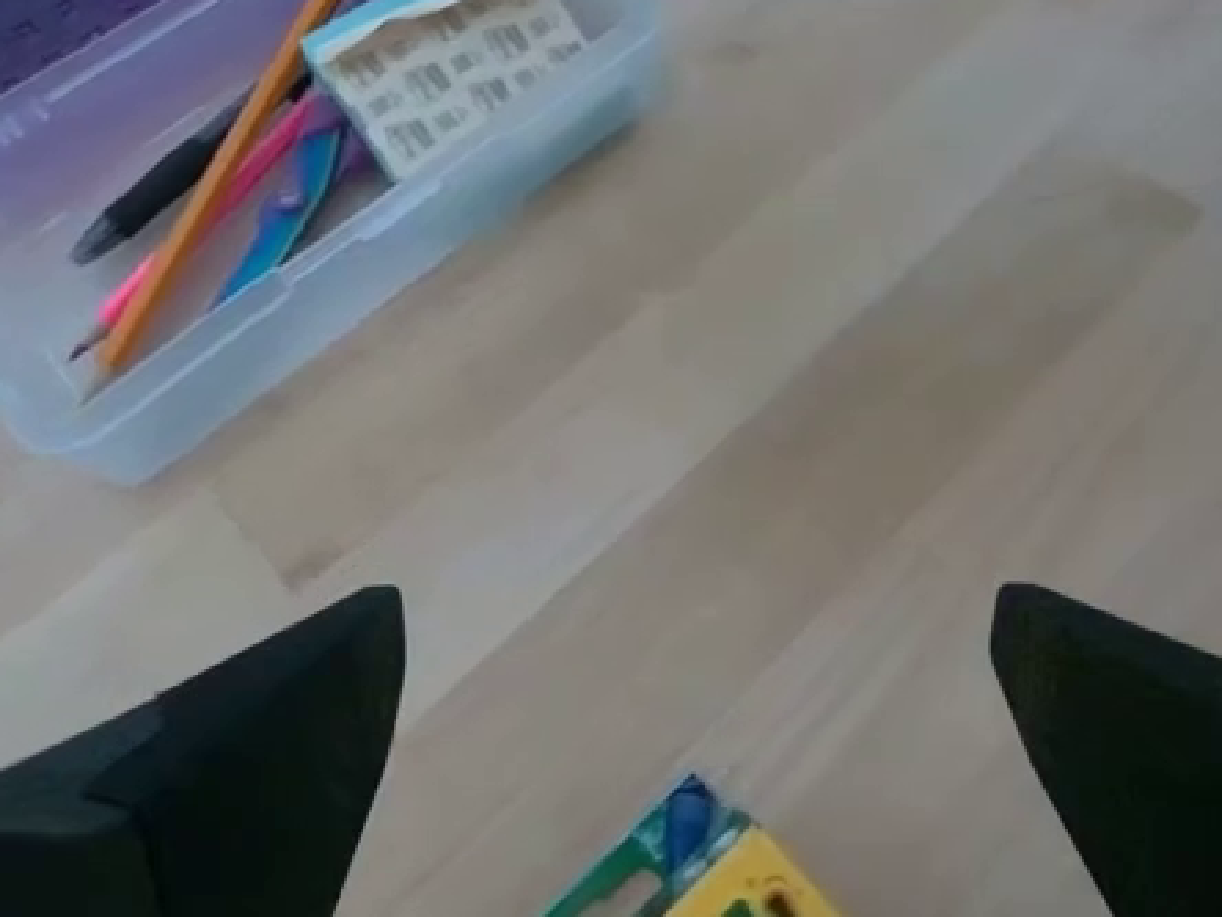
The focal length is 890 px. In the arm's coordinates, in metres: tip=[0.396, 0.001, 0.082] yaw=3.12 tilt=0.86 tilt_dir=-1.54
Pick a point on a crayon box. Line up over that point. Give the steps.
Crayon box: at (697, 904)
Spot straight below the gripper: (702, 773)
Error right in the image ~ -0.002 m
Error up in the image ~ -0.027 m
Image right, in the arm's axes = (cos(yaw), sin(yaw)) = (cos(3.12), sin(3.12)) = (-1.000, 0.022)
Image up, in the arm's axes = (-sin(yaw), cos(yaw)) = (-0.022, -1.000)
Move = error right * image right + error up * image up = -0.002 * (-1.000, 0.022) + (-0.027) * (-0.022, -1.000) = (0.003, 0.027) m
New position = tip + move = (0.396, 0.001) + (0.003, 0.027) = (0.399, 0.028) m
Length of the move = sqrt(0.003**2 + 0.027**2) = 0.027 m
Lined up before moving (within 0.02 m)? 0.027 >= 0.02, so no
